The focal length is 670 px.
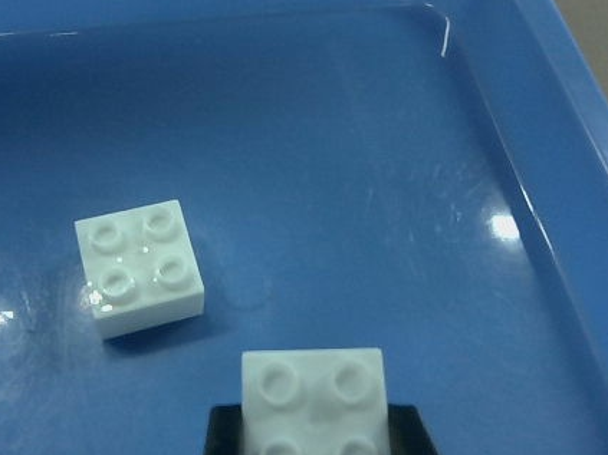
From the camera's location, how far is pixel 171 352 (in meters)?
0.204

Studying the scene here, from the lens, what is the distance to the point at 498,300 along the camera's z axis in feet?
0.753

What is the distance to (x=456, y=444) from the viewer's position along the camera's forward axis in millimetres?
206

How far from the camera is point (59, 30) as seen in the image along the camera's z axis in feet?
0.827

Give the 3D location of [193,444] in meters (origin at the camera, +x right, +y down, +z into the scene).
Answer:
(-0.032, 0.062, 0.193)

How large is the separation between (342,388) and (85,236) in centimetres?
9.3

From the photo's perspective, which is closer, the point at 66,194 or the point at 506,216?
the point at 66,194

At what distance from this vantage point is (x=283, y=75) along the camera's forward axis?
26.0 centimetres

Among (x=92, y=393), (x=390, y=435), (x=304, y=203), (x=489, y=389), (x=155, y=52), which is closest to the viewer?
(x=390, y=435)

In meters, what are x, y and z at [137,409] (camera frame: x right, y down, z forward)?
(-0.049, 0.053, 0.195)

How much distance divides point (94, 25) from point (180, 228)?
0.105 meters

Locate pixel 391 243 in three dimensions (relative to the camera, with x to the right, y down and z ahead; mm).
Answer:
(30, 5, 233)

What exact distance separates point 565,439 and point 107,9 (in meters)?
0.220

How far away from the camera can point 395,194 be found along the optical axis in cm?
24.2

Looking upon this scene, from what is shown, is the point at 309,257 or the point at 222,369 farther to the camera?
the point at 309,257

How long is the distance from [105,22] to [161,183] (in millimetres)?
75

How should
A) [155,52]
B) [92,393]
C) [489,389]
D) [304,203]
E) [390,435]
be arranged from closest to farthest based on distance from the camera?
[390,435], [92,393], [489,389], [304,203], [155,52]

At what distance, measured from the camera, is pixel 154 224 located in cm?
20.1

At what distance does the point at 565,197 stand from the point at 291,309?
102 mm

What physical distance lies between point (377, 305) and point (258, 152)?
6.9cm

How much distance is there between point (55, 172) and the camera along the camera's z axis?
8.89 inches

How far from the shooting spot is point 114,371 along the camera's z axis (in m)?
0.199

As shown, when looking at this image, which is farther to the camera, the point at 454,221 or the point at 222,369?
the point at 454,221
